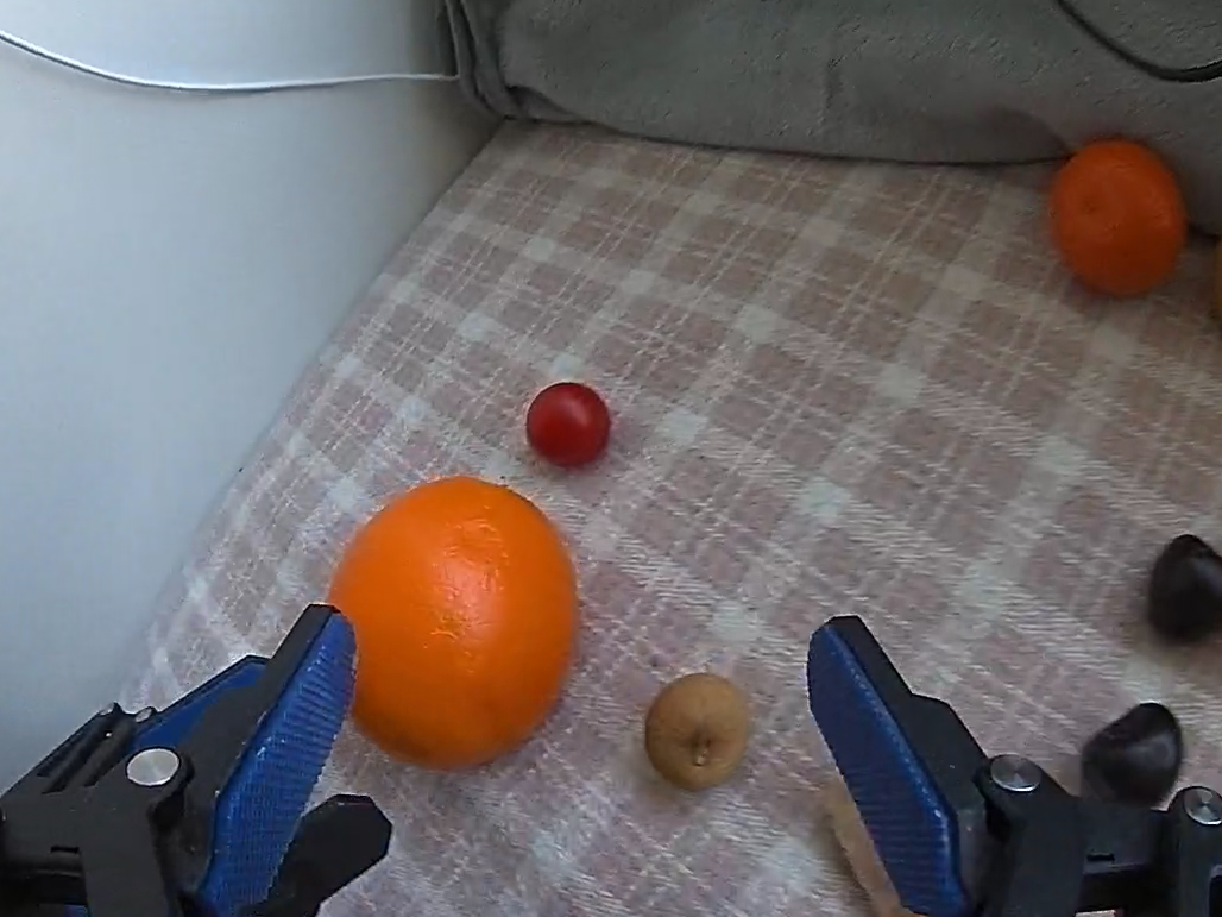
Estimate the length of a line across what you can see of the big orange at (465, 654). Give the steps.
Real size ≈ 6.9 cm
Endpoints: (425, 482), (491, 760)
Apparent size = √((491 − 425)² + (760 − 482)²) = 286 px
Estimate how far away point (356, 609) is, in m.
0.16
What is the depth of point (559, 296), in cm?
25.7
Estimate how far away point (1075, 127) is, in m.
0.16
